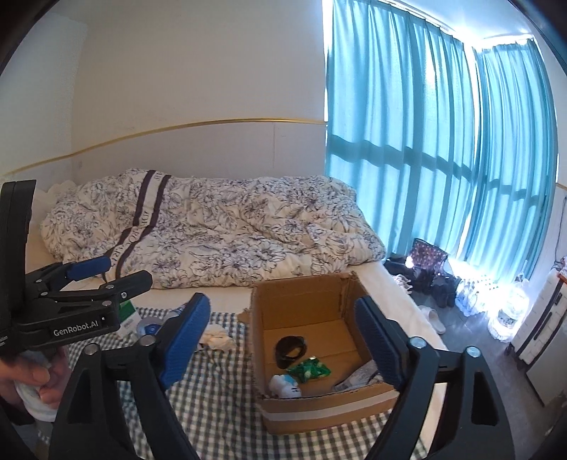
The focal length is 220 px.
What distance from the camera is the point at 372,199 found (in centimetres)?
148.0

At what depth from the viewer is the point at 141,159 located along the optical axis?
3.804ft

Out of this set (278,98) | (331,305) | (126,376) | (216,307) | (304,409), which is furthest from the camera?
(278,98)

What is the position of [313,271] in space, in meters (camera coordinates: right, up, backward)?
(0.088, -0.100, -0.635)

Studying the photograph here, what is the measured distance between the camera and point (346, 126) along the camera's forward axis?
49.98 inches

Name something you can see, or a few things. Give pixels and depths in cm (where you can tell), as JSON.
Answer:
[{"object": "open brown cardboard box", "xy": [305, 301], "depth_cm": 46.2}, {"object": "crumpled green foil packet", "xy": [309, 370], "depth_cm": 34.7}, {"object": "black ring-shaped band", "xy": [291, 349]}, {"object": "gray sock", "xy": [358, 377], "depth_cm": 29.4}]

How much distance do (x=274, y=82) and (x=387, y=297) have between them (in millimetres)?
1272

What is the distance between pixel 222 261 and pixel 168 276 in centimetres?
18.7

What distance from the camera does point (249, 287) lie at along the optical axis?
654mm

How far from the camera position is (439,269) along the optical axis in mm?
1533

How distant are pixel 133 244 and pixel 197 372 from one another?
0.611m

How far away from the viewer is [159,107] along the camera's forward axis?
1.059 m

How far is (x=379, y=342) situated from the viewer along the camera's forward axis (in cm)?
9.0

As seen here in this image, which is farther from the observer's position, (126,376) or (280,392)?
(280,392)

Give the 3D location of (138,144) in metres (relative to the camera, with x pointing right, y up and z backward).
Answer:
(-0.957, 0.616, -1.122)

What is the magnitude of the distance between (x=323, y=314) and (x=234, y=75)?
53.25 inches

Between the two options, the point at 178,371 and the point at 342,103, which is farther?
the point at 342,103

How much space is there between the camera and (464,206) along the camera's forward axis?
1529mm
